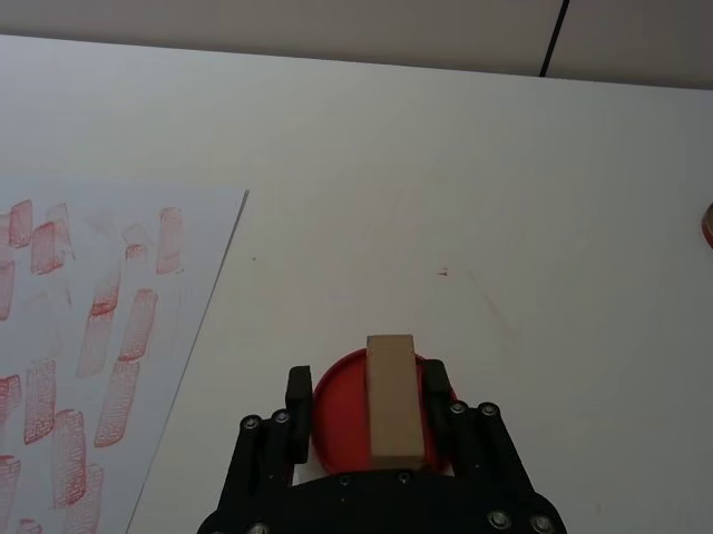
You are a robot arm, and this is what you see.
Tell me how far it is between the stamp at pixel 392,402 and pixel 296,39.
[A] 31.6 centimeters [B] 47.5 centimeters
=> A
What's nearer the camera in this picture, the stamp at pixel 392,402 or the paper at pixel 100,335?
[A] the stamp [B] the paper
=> A
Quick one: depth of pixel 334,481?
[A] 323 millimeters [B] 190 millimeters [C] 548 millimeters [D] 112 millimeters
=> D
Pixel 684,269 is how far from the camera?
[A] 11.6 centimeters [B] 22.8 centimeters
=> B
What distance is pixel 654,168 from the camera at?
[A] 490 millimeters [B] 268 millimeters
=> B
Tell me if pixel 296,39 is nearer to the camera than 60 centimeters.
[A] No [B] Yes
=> B
